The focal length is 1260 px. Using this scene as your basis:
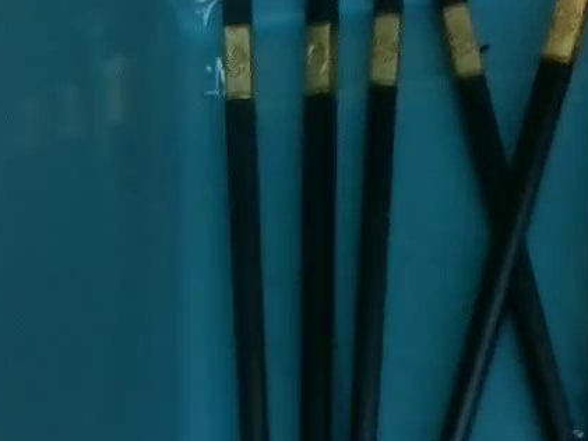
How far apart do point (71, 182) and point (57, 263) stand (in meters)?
0.018

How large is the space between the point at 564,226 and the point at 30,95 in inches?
4.43

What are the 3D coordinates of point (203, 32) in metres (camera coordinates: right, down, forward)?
(-0.021, -0.043, 0.297)

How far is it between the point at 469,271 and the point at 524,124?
0.034m

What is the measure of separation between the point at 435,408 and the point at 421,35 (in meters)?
0.087

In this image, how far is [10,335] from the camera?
20.6 cm

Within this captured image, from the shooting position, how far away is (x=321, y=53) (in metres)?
0.289

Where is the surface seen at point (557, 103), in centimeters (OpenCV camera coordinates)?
(5.6, -2.5, 27.1)

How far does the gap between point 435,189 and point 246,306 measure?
0.158ft

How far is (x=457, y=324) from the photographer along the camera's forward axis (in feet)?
0.857

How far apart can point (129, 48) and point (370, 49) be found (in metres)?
0.056

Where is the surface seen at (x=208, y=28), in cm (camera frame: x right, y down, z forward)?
(-2.0, -4.5, 29.7)

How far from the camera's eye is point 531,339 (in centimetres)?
25.4

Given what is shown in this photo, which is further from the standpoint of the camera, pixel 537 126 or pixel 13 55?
pixel 537 126

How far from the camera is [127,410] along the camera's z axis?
0.238 metres

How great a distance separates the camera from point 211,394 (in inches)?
10.34

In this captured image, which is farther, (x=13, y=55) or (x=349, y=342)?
(x=349, y=342)

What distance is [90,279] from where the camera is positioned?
23.7 centimetres

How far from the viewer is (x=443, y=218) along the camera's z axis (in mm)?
271

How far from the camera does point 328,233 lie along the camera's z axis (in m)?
0.274
